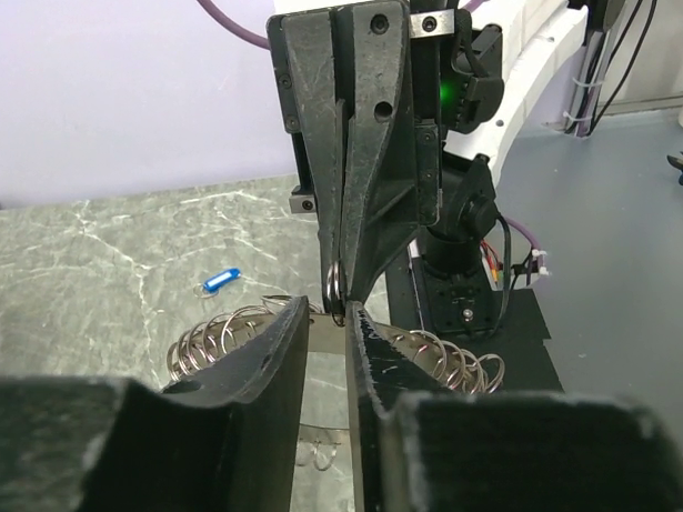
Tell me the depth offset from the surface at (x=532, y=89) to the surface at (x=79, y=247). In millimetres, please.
234
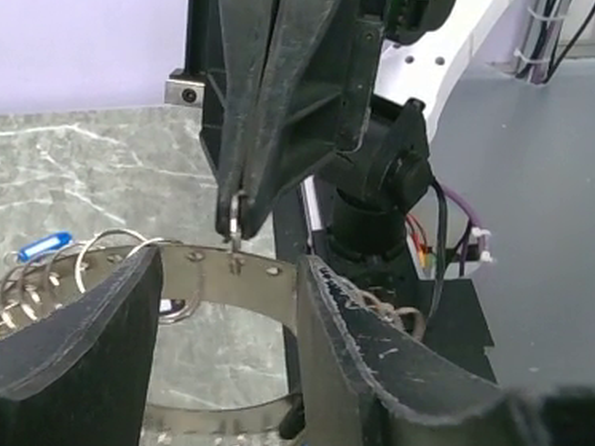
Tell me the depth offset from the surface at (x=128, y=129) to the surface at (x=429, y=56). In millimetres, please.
-230
